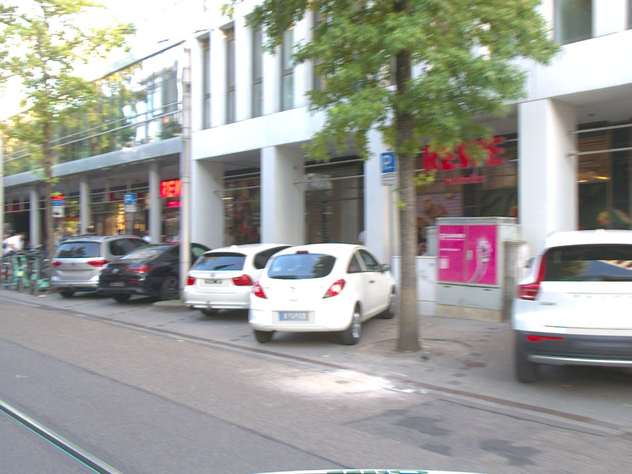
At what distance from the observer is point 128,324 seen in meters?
12.7

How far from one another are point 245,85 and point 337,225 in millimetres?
7501

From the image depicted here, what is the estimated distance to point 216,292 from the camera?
12.6 m

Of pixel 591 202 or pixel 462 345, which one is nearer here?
pixel 462 345

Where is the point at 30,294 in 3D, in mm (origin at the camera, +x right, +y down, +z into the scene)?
(-8689, 1676, 19863)

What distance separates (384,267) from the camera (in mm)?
11580

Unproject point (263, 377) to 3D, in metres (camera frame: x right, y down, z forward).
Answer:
(-0.62, 1.59, 7.64)

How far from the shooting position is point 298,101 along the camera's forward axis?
53.9 feet

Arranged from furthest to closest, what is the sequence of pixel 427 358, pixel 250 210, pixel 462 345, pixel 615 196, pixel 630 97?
pixel 250 210
pixel 615 196
pixel 630 97
pixel 462 345
pixel 427 358

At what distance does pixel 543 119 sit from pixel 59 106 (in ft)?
46.7

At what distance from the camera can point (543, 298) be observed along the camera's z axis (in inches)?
258

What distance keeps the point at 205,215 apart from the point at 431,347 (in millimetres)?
12348

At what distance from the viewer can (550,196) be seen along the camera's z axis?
11.1 metres

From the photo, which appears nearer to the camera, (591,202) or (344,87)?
(344,87)

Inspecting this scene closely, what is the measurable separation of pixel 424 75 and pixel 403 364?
3.53 meters

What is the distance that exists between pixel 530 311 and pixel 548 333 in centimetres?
32

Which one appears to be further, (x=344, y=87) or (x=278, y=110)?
(x=278, y=110)

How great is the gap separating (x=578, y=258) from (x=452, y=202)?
35.6ft

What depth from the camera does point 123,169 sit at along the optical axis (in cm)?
2624

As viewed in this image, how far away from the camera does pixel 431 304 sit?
12352 millimetres

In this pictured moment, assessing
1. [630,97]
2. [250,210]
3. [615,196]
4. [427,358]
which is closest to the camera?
[427,358]

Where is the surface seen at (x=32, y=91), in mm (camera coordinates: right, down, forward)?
(-8176, -4010, 18759)

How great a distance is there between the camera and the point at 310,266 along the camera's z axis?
10.2 m
